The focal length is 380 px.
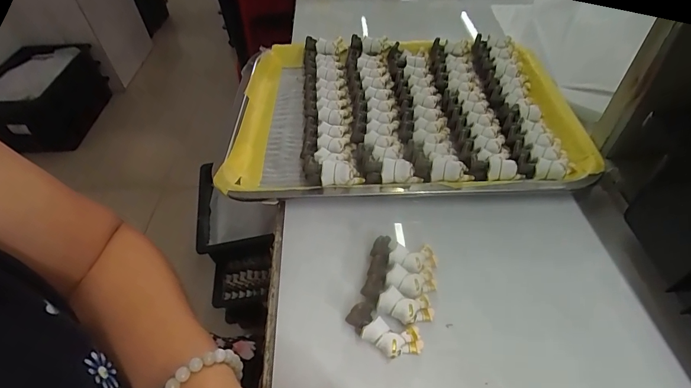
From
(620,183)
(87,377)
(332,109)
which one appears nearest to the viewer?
(87,377)

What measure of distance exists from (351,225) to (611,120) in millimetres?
242

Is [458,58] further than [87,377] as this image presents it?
Yes

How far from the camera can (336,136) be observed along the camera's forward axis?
1.254ft

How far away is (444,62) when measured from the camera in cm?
46.5

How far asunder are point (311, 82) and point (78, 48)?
2082 mm

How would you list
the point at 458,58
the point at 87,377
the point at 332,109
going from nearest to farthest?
the point at 87,377, the point at 332,109, the point at 458,58

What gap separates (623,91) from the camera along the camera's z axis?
0.31 metres

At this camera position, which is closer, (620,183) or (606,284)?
(606,284)

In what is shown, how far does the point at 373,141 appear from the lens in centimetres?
37.0

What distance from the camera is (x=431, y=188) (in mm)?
329

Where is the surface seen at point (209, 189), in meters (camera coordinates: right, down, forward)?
(-0.402, -0.013, 1.138)

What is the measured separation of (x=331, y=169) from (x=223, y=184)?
3.82 inches

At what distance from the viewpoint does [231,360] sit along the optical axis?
230 mm

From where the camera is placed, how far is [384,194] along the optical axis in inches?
13.09

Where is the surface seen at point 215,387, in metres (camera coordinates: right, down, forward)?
(-0.070, 0.104, 0.206)

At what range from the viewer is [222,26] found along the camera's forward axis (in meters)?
2.39

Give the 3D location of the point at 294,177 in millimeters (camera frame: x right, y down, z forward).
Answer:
(-48, -16, 368)

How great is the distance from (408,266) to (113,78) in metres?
2.21

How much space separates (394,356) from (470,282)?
0.08m

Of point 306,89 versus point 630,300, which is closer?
point 630,300

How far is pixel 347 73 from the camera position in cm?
46.1

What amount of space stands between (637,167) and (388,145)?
204 mm
